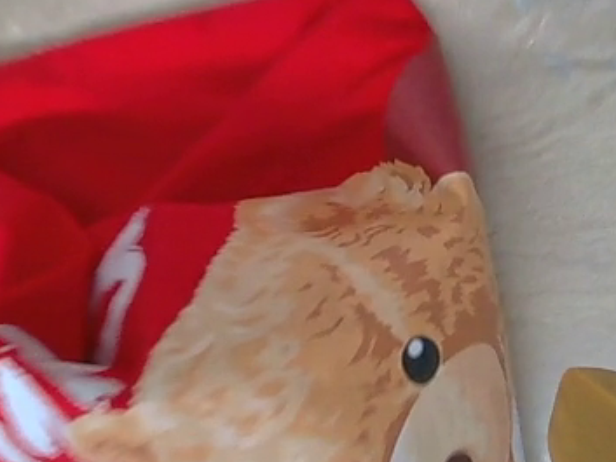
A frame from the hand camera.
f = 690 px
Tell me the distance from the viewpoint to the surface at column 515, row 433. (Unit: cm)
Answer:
The camera is 18.1 cm from the surface at column 515, row 433.
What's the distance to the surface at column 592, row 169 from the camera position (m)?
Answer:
Around 0.177 m.
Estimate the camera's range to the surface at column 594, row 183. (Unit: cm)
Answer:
The surface at column 594, row 183 sits about 17.8 cm away.
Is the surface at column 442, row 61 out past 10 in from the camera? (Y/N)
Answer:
N.
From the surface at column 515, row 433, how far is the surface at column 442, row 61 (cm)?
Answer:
The distance is about 9.5 cm.
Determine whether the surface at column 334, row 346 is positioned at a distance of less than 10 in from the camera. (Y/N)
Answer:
Y.
